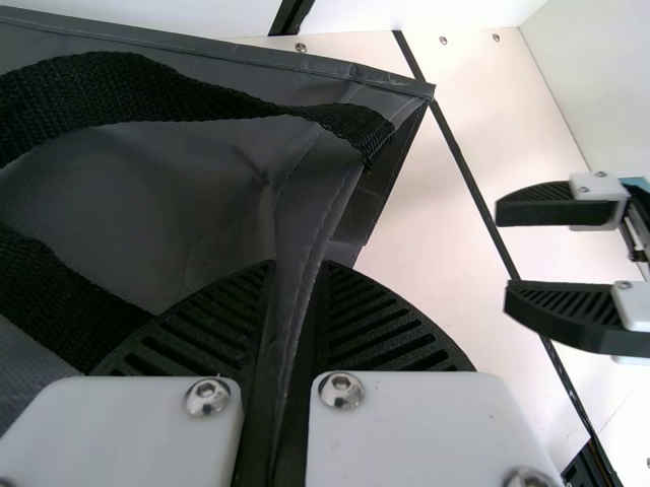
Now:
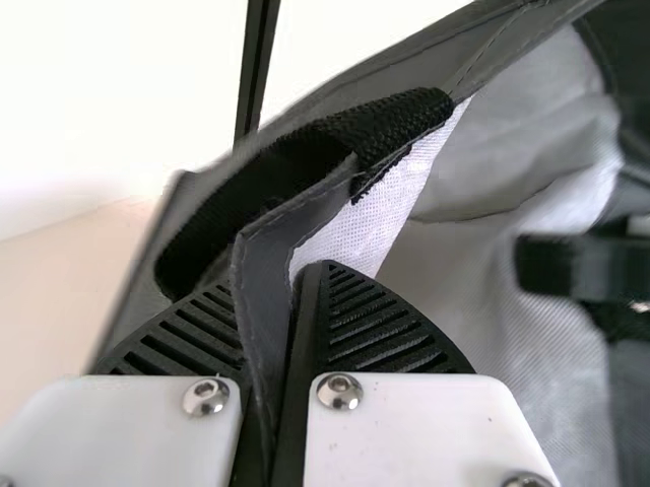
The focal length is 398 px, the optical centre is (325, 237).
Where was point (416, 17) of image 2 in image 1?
out of view
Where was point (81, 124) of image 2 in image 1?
out of view
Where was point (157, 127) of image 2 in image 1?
out of view
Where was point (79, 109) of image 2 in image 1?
out of view
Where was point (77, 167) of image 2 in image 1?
out of view
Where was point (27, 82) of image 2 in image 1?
out of view
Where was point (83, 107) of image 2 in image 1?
out of view
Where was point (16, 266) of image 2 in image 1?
out of view
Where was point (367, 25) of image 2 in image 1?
out of view
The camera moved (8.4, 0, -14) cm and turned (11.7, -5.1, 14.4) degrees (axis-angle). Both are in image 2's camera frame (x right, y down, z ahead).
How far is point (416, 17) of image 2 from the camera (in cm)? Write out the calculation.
In image 1: out of view, so can't triangulate
Depth by eye ≈ 62.7 cm
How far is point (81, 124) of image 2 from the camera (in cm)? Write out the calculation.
In image 1: out of view, so can't triangulate
Depth by eye ≈ 42.2 cm
